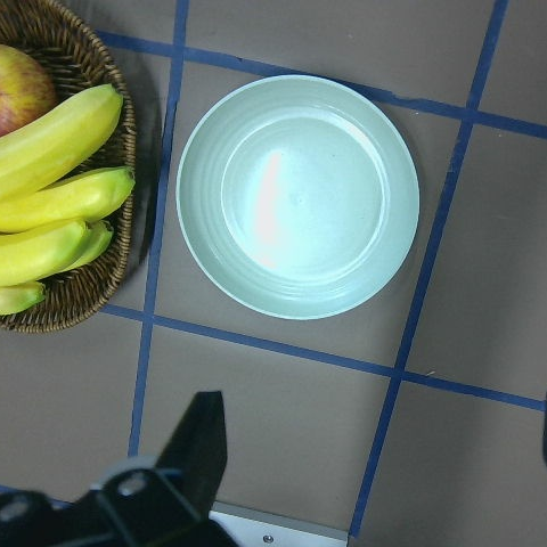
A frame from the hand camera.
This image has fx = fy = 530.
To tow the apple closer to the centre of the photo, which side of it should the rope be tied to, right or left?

Right.

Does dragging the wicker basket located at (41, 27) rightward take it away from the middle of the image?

No.

